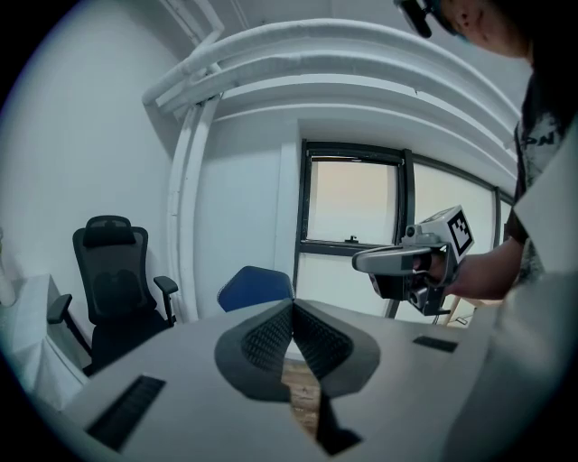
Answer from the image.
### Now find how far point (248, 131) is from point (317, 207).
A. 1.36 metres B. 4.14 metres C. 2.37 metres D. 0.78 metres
D

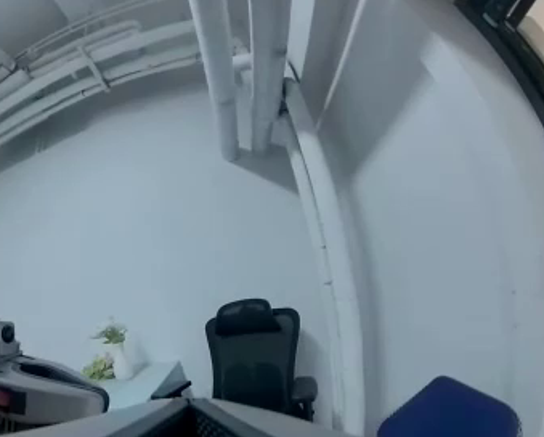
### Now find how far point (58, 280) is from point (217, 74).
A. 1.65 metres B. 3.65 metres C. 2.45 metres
A

